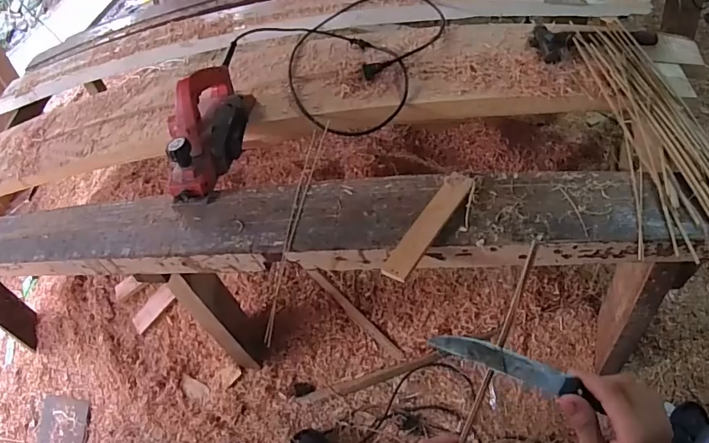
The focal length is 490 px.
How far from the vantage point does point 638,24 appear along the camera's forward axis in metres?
1.817

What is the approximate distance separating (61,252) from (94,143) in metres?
0.304

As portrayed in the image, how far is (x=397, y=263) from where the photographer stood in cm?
62.6

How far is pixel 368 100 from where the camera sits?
870mm

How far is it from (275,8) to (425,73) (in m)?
0.526

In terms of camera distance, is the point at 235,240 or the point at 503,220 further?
the point at 235,240

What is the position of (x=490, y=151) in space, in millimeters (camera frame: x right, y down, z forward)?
(361, -193, 1282)

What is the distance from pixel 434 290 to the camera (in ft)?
3.568

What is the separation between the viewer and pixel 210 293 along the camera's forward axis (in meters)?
0.956

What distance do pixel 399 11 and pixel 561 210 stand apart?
0.673 m

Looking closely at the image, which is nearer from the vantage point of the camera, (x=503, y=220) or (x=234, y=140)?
(x=503, y=220)

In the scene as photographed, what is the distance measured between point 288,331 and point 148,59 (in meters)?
0.804

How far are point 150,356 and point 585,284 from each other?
1147 millimetres

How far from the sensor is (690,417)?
31.60 inches

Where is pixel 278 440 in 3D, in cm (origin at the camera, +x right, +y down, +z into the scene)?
(-19.2, 49.6, 105.1)

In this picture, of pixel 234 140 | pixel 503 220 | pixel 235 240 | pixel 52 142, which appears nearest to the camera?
pixel 503 220

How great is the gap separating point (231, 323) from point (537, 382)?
784 mm

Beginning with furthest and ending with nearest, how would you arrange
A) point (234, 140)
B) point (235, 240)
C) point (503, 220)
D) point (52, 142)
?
point (52, 142) > point (234, 140) > point (235, 240) > point (503, 220)

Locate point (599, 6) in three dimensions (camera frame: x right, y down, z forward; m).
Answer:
(0.535, -0.511, 0.952)

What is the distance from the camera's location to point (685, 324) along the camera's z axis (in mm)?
958

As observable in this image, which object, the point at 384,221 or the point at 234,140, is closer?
the point at 384,221

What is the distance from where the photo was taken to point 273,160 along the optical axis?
1.382 meters

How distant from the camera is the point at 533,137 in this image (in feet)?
4.332
